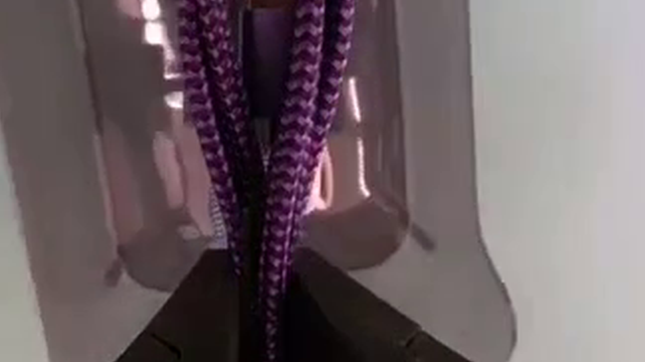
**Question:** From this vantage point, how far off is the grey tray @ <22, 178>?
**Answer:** Close to 24.7 centimeters.

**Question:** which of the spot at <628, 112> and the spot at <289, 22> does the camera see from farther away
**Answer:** The spot at <628, 112>.

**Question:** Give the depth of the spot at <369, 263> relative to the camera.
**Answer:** Looks like 27.8 centimeters.

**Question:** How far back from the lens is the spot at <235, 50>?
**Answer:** About 9.3 centimeters from the camera.

